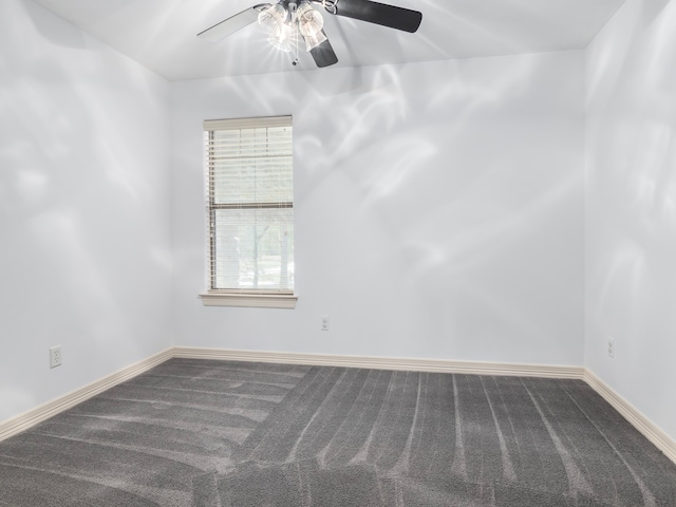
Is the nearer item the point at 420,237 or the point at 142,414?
the point at 142,414

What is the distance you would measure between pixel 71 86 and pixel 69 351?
170 centimetres

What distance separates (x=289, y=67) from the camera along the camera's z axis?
11.4 feet

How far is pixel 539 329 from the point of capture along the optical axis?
3229 millimetres

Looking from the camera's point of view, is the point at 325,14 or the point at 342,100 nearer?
the point at 325,14

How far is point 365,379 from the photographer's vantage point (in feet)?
10.5

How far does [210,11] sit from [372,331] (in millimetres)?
2518

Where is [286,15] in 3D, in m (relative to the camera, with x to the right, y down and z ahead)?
(-0.24, -1.13, 2.00)

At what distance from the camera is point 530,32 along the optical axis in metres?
2.85

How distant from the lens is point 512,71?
3.21m

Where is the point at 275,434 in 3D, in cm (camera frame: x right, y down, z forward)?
(-34, 98, 229)

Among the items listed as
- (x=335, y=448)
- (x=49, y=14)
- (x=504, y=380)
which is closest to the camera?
(x=335, y=448)

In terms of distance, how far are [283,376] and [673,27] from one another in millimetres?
3125

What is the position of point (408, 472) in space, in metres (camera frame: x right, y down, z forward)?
(0.32, 0.99, 1.91)

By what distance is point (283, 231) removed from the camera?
3.65 metres

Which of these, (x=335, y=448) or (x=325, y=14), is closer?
(x=335, y=448)

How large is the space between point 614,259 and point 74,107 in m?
3.59

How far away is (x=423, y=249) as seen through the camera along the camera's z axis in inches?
133

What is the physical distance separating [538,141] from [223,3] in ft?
7.78

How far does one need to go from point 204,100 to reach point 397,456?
10.5ft

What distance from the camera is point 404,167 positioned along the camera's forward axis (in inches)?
133

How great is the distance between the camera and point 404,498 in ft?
5.66

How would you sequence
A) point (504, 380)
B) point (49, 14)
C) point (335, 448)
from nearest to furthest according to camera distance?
point (335, 448) < point (49, 14) < point (504, 380)
